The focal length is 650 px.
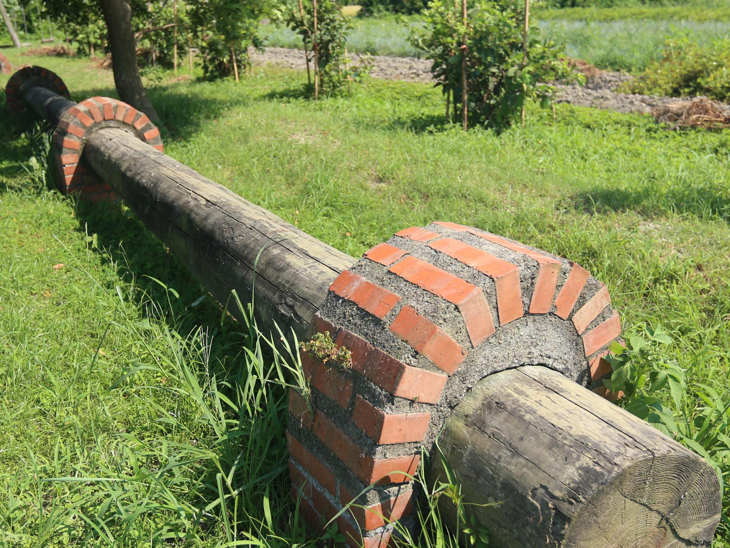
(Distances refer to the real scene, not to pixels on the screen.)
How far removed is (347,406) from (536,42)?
7.36m

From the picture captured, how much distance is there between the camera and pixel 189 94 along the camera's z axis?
10.8 meters

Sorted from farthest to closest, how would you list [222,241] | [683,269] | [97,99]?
[97,99] > [683,269] > [222,241]

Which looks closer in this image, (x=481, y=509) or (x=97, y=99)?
(x=481, y=509)

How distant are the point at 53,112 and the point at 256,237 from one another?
491 cm

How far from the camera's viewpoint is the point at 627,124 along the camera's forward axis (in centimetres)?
818

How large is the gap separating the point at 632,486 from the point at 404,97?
9435 millimetres

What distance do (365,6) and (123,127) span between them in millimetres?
40577

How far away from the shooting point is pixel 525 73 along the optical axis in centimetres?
765

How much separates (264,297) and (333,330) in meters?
0.69

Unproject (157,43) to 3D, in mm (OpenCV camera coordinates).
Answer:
(-4759, -5232, 14908)

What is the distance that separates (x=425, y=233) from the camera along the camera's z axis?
1.95 meters

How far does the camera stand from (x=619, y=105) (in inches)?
375

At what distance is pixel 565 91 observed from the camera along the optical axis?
10.8 m

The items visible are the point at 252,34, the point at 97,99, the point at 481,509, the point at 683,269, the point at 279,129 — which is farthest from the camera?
the point at 252,34

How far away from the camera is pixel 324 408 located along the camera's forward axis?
1.81 m

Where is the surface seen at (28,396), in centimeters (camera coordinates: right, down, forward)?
(-140, 51, 264)

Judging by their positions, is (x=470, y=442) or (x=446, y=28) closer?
(x=470, y=442)

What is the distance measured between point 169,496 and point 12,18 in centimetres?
3565

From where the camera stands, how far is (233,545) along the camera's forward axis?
1.85m

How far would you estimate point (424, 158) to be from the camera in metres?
6.13

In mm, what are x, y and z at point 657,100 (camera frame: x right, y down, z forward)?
(4334, -2563, 9878)

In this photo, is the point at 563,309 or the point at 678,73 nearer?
the point at 563,309
